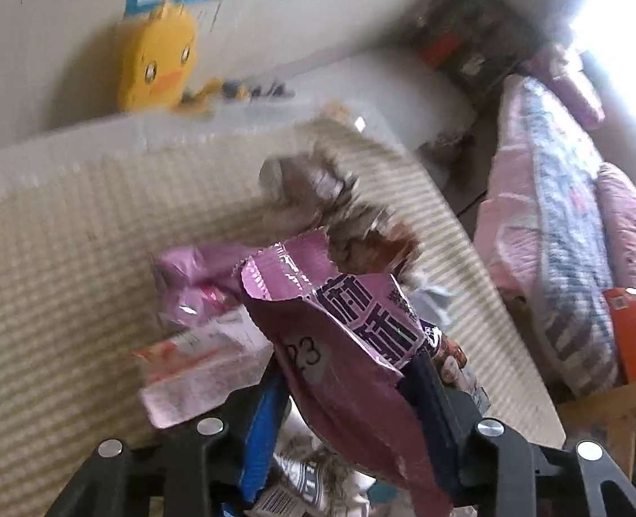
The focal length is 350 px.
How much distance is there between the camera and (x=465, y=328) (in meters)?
0.320

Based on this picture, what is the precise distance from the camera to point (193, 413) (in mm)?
156

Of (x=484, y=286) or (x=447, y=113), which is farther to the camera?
(x=447, y=113)

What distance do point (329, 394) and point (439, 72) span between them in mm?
2346

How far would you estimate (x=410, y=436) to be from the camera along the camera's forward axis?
0.091m

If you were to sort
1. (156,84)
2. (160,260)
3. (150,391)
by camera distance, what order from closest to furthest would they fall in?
(150,391) < (160,260) < (156,84)

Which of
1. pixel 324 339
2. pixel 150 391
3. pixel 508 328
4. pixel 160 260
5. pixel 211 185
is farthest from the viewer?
pixel 508 328

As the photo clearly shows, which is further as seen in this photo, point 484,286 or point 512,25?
point 512,25

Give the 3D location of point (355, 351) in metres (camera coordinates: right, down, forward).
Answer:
(0.011, 0.029, 0.103)

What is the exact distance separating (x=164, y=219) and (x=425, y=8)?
2196mm

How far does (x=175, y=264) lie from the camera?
0.197 metres

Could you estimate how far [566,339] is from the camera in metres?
0.367

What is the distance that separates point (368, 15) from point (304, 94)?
0.530 meters

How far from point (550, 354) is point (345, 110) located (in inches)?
16.39

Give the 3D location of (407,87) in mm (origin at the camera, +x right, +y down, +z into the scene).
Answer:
(439, -884, 1578)

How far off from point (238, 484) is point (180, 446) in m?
0.017

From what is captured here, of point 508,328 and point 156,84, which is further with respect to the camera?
point 156,84

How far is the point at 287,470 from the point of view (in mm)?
163

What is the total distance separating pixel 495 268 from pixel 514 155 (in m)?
0.444

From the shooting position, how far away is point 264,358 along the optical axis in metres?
0.187

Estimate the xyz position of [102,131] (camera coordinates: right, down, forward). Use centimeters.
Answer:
(-19.4, -11.4, 24.9)

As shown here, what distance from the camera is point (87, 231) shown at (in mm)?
208

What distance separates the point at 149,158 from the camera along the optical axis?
0.845 ft
